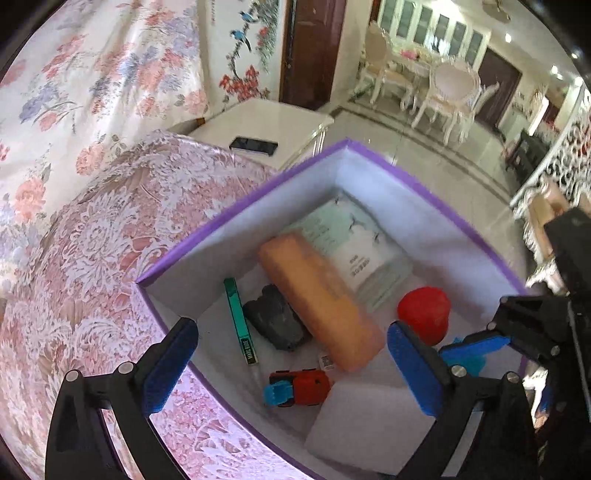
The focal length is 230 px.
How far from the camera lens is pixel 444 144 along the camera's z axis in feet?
6.62

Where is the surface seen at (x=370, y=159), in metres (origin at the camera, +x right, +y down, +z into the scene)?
(0.082, -0.100, 0.213)

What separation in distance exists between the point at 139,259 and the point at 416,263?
0.36 metres

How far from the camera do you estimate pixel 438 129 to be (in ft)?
7.15

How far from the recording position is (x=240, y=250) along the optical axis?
0.658 ft

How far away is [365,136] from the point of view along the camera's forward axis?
1797 millimetres

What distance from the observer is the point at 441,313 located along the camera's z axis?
19.9 cm

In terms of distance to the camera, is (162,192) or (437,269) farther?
(162,192)

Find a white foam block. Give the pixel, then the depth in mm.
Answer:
(369,424), 137 mm

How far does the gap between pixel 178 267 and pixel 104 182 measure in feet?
1.24

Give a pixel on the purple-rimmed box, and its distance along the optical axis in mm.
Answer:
(236, 217), 164 mm

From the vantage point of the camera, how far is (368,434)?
0.438 ft

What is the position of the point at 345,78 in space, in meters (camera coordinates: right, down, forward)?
(0.609, -2.011, 1.963)

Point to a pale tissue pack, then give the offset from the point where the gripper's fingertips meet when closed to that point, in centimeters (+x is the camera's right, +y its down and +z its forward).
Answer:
(358, 251), offset (6.8, -3.8, 9.4)

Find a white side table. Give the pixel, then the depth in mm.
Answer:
(280, 122), 851 mm

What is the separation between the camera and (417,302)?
8.39 inches

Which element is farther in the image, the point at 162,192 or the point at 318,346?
the point at 162,192

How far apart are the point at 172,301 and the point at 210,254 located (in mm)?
52

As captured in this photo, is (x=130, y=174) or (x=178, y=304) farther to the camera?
(x=130, y=174)

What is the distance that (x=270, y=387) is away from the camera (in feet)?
0.52

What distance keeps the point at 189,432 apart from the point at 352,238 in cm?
27.0
